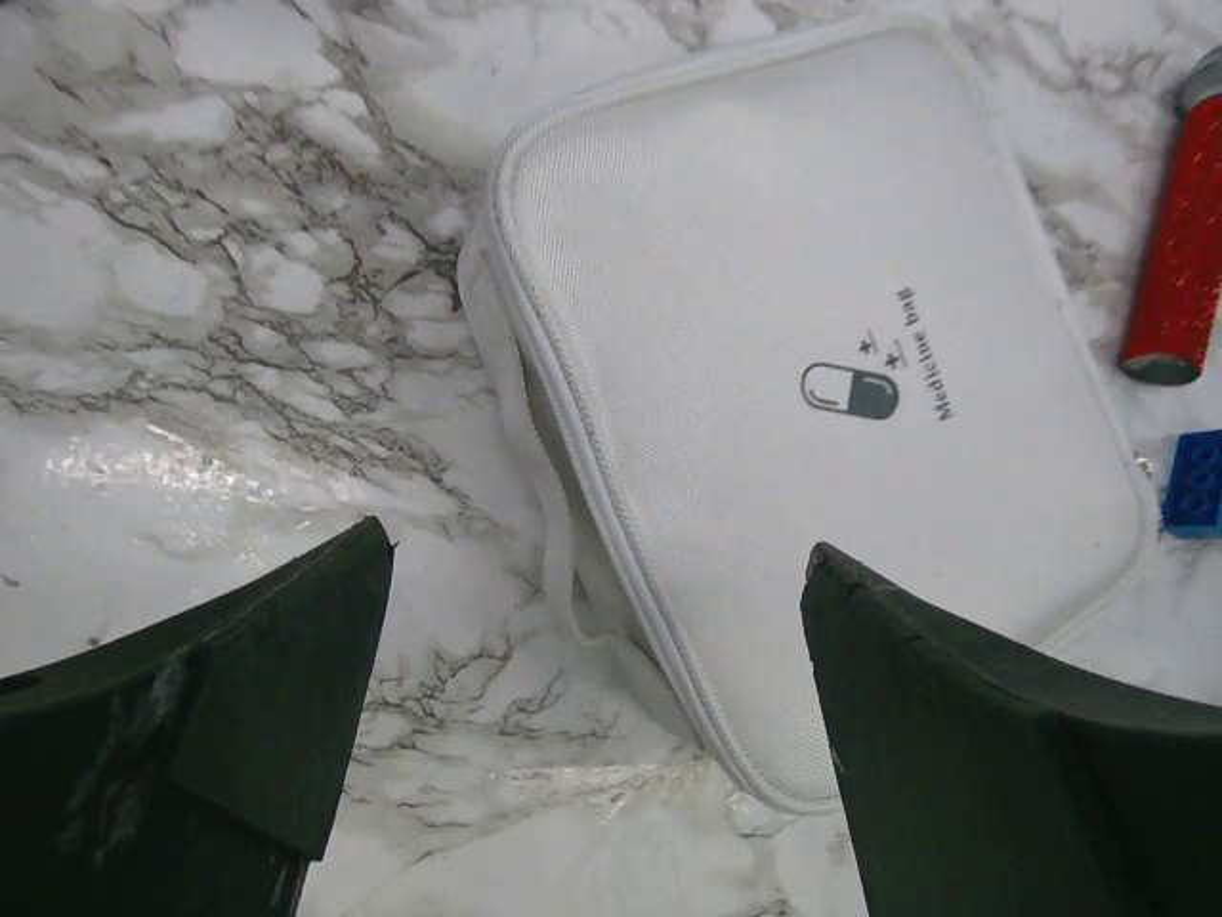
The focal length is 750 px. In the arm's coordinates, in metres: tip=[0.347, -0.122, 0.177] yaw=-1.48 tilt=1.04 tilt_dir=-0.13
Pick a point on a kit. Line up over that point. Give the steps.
Kit: pixel (802, 251)
Spot straight below the gripper: (458, 561)
Gap right in the image ~ 0.104 m
Gap up in the image ~ 0.108 m
Image right, in the arm's axes = (cos(yaw), sin(yaw)) = (cos(-1.48), sin(-1.48)) = (0.091, -0.996)
Image up, in the arm's axes = (-sin(yaw), cos(yaw)) = (0.996, 0.091)
Move = gap right * image right + gap up * image up = 0.104 * (0.091, -0.996) + 0.108 * (0.996, 0.091) = (0.117, -0.094) m
New position = tip + move = (0.347, -0.122) + (0.117, -0.094) = (0.464, -0.216) m
Length of the move = sqrt(0.117**2 + (-0.094)**2) = 0.150 m
Lined up already (within 0.02 m)? 0.150 >= 0.02, so no
